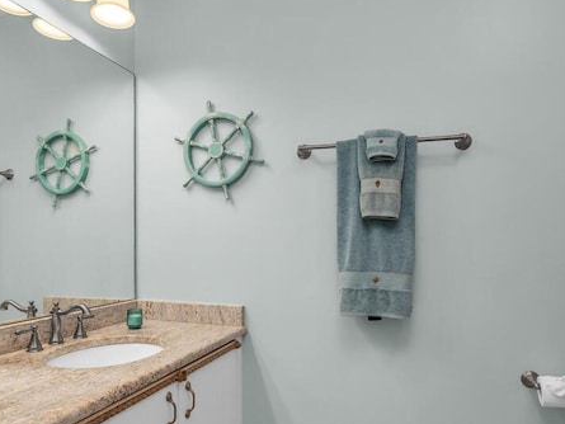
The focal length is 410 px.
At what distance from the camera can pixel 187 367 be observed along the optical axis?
138 cm

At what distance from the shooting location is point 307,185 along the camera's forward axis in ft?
5.91

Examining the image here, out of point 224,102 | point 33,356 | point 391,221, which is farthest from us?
point 224,102

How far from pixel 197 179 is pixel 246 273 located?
50 centimetres

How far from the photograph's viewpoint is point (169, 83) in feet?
6.76

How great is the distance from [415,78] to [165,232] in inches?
51.8

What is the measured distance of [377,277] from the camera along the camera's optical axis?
1.59 m

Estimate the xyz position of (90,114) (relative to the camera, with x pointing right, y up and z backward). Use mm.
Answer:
(-867, 432, -1867)

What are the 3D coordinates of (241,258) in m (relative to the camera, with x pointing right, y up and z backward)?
(-0.19, -0.22, -1.87)

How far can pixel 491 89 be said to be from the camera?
5.29 feet

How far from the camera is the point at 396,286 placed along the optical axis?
1.57 meters

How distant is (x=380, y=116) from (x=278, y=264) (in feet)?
2.49

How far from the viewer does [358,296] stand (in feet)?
5.26

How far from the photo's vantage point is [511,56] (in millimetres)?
1603

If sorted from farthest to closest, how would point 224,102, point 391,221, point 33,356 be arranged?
point 224,102, point 391,221, point 33,356

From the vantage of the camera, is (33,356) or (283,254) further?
(283,254)

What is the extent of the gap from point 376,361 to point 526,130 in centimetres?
106

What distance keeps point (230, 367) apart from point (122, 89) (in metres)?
1.43

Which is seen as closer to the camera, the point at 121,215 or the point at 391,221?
the point at 391,221

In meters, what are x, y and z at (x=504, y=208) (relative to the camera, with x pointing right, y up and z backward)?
(0.84, 0.01, -1.57)

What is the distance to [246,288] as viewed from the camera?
185cm

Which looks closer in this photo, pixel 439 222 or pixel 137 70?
pixel 439 222

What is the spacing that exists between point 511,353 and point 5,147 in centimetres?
200
